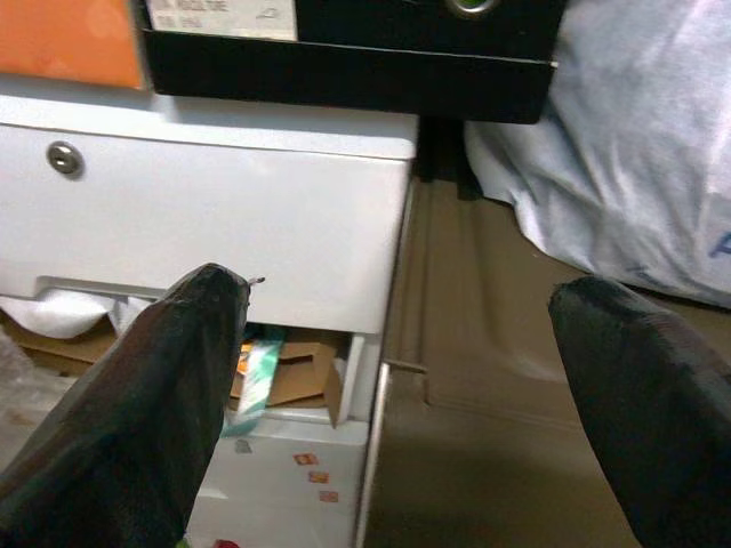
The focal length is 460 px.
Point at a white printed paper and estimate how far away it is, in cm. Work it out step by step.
Location: (224, 17)
Edges: (152, 20), (295, 20)
Apparent size = 295 - 152 = 143 px
Actual size: about 7.2 cm
Depth = focal length * actual size / apparent size = 460 * 7.2 / 143 = 23.2 cm
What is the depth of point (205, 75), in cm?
24.0
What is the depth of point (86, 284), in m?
0.362
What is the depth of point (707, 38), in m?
0.204
